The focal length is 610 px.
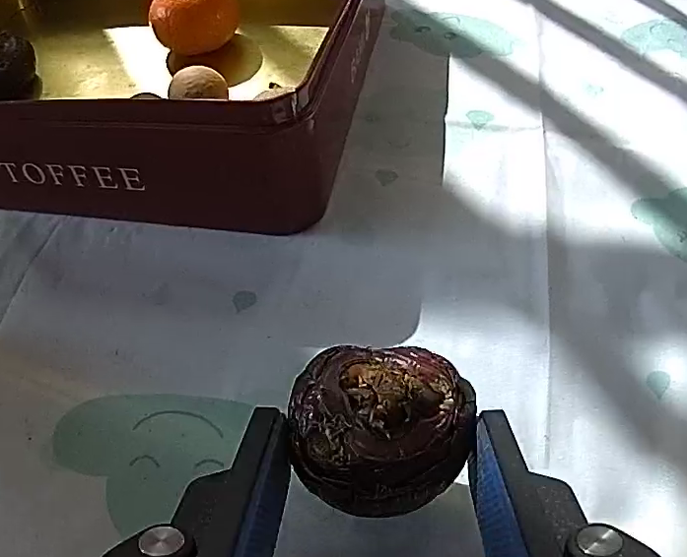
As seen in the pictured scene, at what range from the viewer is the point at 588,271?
0.179 meters

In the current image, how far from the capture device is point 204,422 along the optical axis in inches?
6.08

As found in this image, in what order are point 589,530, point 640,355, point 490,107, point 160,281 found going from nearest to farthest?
point 589,530, point 640,355, point 160,281, point 490,107

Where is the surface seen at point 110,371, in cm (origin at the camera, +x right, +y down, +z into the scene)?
(-6.7, 2.7, 16.5)

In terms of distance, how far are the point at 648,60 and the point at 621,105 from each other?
0.050 meters

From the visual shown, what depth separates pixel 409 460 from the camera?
103 millimetres

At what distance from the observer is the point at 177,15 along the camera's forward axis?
243 millimetres

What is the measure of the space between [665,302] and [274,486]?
135mm

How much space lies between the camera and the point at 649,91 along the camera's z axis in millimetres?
240

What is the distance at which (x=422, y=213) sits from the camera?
7.77 inches

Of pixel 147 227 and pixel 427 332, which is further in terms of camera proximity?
pixel 147 227

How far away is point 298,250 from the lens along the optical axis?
0.190 meters

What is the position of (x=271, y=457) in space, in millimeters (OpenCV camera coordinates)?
(-13, 31, 101)

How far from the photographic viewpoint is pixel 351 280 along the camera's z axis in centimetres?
18.1

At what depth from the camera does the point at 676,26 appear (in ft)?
0.918

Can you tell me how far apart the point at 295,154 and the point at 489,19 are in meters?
0.168

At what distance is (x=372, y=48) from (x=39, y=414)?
201 mm

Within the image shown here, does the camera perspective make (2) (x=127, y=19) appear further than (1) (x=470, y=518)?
Yes

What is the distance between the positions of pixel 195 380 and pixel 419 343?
0.063 meters

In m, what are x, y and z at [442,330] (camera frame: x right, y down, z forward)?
(0.028, 0.015, 0.169)

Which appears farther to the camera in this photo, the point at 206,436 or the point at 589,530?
the point at 206,436

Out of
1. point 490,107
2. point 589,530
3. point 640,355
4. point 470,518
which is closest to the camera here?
point 589,530

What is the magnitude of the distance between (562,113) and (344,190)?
0.324 feet
